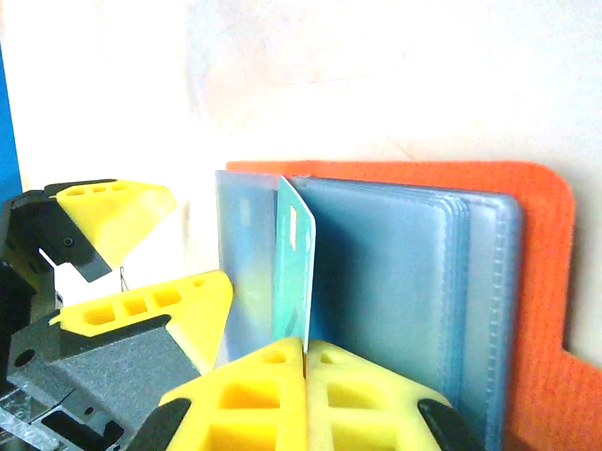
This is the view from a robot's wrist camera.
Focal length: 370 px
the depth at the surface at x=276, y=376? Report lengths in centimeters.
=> 7.2 cm.
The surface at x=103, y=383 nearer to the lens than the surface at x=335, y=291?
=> No.
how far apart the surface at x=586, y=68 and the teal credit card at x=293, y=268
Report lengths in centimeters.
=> 7.4 cm.
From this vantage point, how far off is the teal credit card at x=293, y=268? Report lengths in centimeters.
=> 10.2 cm.
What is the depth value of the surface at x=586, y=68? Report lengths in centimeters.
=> 5.4 cm.
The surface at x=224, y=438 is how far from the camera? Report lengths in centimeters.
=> 6.1 cm.
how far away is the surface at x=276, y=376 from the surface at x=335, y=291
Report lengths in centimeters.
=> 3.5 cm.
